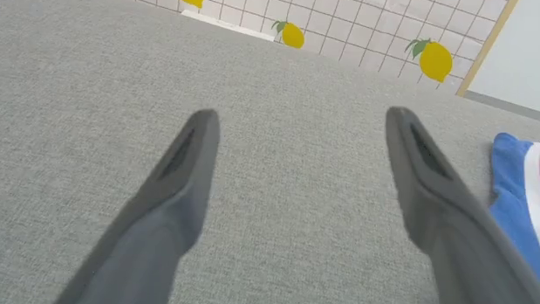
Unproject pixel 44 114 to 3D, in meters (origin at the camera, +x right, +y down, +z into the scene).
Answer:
(-0.145, -0.025, 0.274)

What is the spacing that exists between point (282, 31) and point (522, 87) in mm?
715

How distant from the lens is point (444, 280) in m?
0.074

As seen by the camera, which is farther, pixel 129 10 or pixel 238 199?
pixel 129 10

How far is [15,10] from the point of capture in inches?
14.73

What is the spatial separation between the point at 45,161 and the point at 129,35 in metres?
0.172

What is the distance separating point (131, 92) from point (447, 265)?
278 millimetres

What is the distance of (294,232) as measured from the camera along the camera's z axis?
0.248 m

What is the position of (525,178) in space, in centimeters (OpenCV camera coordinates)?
(19.0, 2.0, 31.3)

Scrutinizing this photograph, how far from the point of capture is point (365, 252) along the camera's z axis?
25.0 cm

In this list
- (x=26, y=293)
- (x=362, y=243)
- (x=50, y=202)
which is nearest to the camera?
(x=26, y=293)

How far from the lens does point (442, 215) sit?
7.7cm

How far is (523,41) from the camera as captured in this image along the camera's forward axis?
41.74 inches

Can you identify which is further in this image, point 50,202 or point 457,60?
point 457,60

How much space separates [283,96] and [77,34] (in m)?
0.185

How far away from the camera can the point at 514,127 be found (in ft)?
1.415

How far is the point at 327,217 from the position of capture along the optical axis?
0.262 metres

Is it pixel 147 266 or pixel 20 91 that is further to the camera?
pixel 20 91

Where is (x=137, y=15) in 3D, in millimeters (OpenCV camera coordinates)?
(-136, -140, 423)

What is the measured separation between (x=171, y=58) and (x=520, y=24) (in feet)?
3.354

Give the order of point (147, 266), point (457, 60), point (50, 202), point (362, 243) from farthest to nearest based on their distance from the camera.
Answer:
point (457, 60), point (362, 243), point (50, 202), point (147, 266)

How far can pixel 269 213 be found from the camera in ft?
0.835
